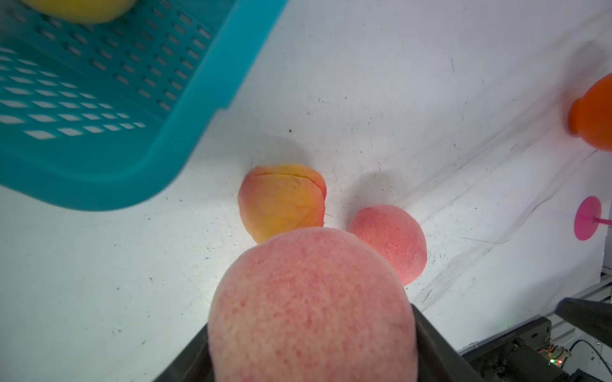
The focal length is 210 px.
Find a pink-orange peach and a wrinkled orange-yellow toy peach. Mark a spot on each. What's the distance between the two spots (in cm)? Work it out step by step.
Pink-orange peach: pixel (330, 327), depth ≈ 5.8 cm
Wrinkled orange-yellow toy peach: pixel (283, 191), depth ≈ 14.7 cm
Offset in the image plane ≈ 4.3 cm
Depth offset = 14.7 − 5.8 = 8.9 cm
Distance = √(offset in the image plane² + depth offset²) = √(4.3² + 8.9²) = 9.9 cm
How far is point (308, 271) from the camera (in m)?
0.067
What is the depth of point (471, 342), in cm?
32.8
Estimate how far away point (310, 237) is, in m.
0.079
